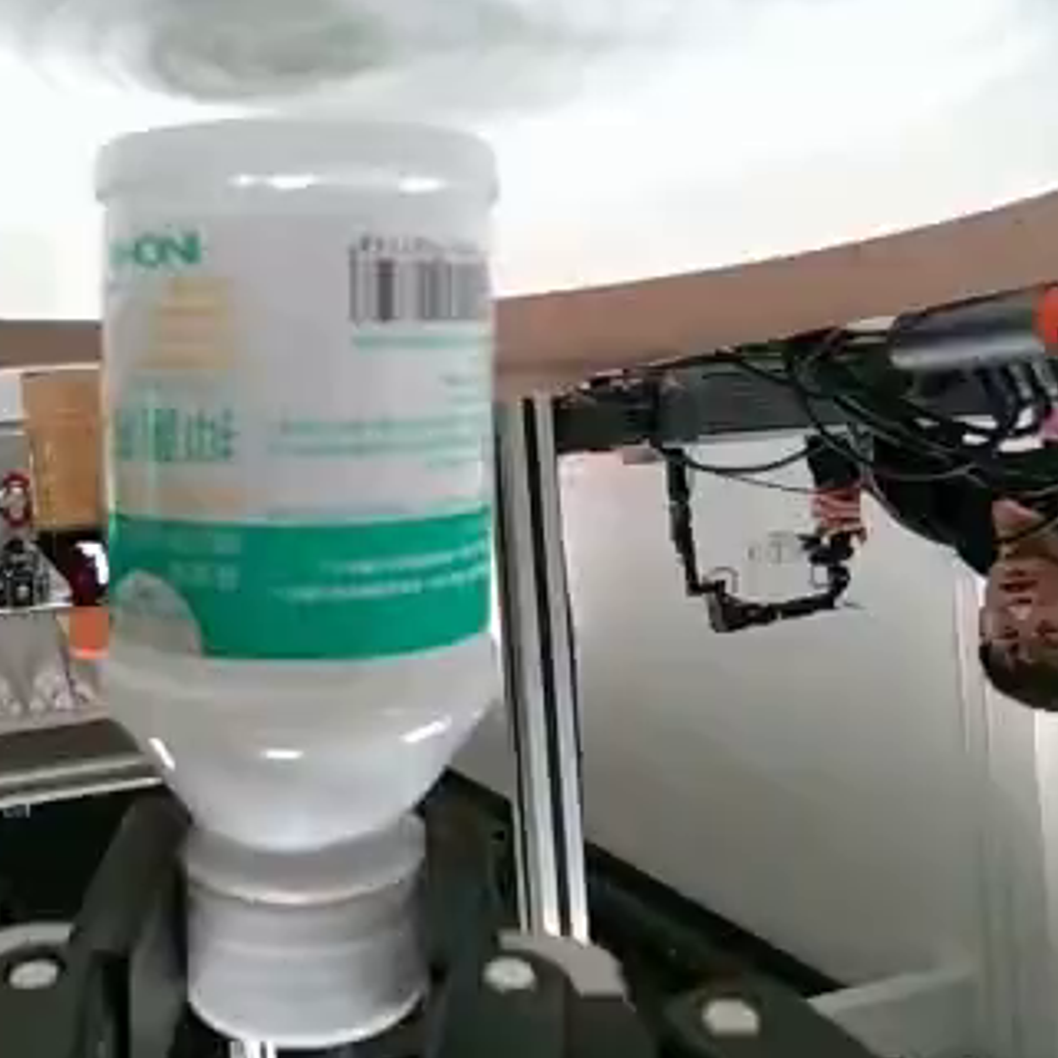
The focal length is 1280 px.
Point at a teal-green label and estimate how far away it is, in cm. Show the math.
Location: (235, 591)
Edge pixels: (114, 589), (486, 582)
Size in the image = sqrt((486 - 114)^2 + (589 - 582)^2) = 372 px
True size ≈ 3.9 cm
Distance = focal length * true size / size in the image = 1280 * 3.9 / 372 = 13.4 cm
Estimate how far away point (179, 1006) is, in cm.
13.8
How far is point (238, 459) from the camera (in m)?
0.127
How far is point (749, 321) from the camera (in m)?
0.592
